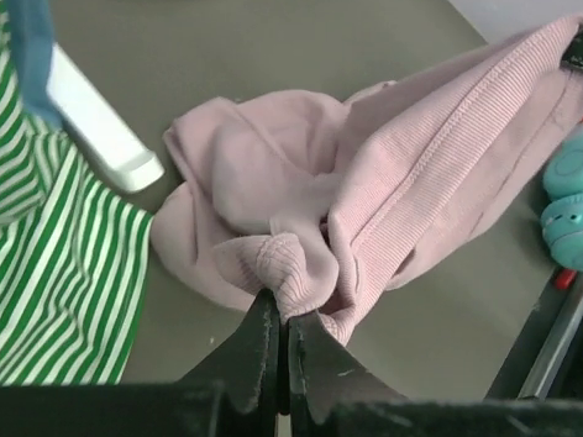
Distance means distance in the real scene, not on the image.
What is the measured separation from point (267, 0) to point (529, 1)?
344 mm

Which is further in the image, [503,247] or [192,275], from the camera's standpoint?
[503,247]

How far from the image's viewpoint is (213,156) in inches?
13.89

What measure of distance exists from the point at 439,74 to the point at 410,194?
0.09 m

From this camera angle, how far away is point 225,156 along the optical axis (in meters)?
0.35

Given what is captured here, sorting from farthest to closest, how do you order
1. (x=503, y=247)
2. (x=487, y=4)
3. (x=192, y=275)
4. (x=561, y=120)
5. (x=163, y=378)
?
(x=487, y=4) > (x=503, y=247) > (x=192, y=275) > (x=163, y=378) > (x=561, y=120)

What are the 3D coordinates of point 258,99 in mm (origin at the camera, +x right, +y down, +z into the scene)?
(-27, -97, 398)

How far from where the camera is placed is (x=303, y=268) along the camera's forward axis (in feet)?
0.43

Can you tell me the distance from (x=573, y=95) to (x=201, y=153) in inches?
9.27

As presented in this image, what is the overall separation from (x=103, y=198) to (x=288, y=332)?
252 millimetres

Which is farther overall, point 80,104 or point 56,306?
point 80,104

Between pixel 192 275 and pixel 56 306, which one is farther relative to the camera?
pixel 192 275

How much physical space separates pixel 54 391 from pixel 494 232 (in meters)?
0.50

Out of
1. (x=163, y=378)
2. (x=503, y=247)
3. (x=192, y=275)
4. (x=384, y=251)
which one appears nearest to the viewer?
(x=384, y=251)

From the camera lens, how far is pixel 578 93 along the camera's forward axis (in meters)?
0.26

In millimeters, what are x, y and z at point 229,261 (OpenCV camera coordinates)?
(-19, 13, 147)

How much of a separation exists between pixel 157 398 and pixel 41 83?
32.7cm

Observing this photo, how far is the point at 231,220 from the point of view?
325 mm

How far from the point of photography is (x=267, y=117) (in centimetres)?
39.1

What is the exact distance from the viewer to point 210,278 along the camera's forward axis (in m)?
0.32

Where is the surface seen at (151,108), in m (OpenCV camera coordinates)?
(-0.109, -0.085, 0.375)

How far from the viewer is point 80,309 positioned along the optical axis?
28.8 centimetres

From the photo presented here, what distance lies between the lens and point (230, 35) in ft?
1.44
